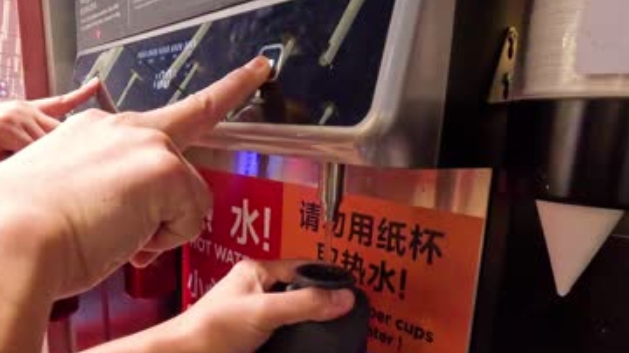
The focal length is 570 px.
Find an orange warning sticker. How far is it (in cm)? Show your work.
Location: (399, 275)
Opposite edges: (285, 184), (469, 343)
Span in pixels = √((469 − 285)² + (343 − 184)²) = 243 px
True span ≈ 20.1 cm
Distance from the camera = focal length × true span / span in pixels = 570 × 20.1 / 243 = 47.1 cm
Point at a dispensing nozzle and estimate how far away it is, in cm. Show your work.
Location: (331, 189)
Opposite edges: (329, 224), (332, 163)
Span in pixels = √((332 − 329)² + (224 − 163)²) = 61 px
True span ≈ 4.4 cm
Distance from the camera = focal length × true span / span in pixels = 570 × 4.4 / 61 = 41.1 cm
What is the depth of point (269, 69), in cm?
34.5
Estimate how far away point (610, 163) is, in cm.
27.7
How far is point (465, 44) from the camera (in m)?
0.305
